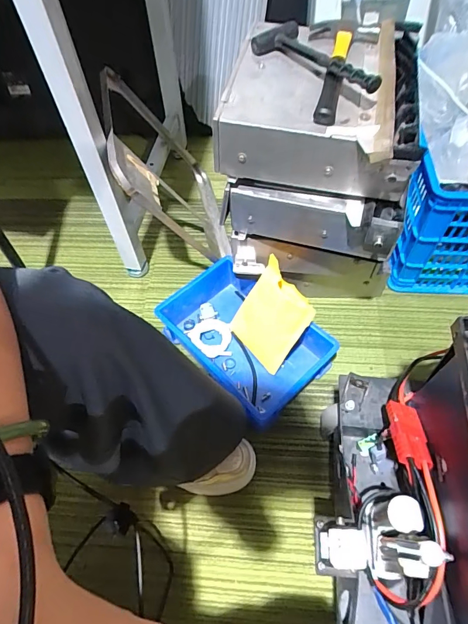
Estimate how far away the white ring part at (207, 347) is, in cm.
77.7
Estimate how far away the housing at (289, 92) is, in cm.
58.0
